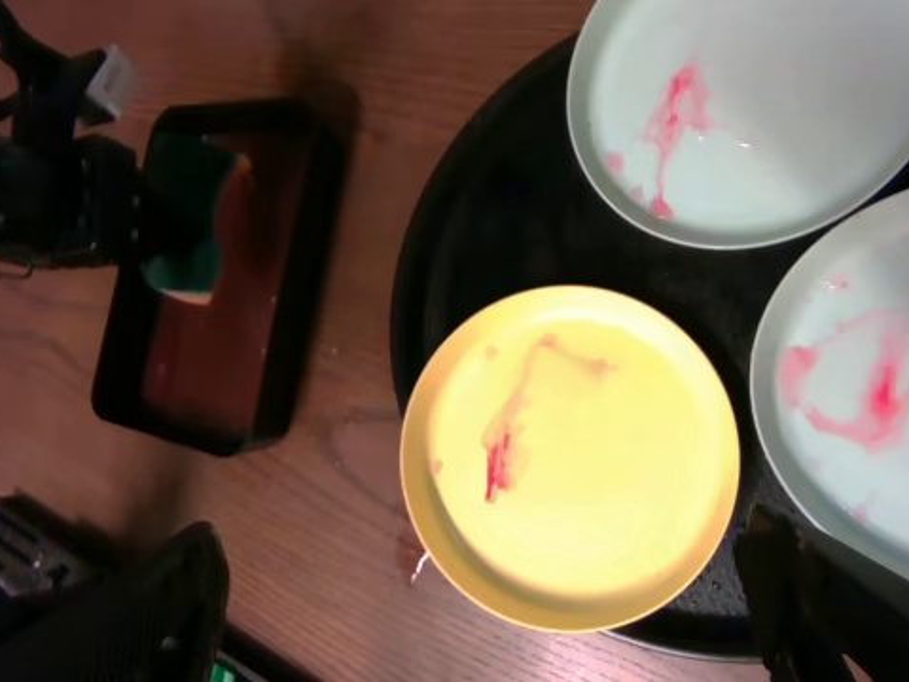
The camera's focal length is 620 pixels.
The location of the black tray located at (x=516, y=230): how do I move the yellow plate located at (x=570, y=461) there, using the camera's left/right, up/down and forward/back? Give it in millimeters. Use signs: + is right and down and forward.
-28, -141, 44
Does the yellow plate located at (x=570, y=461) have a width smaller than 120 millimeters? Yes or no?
no
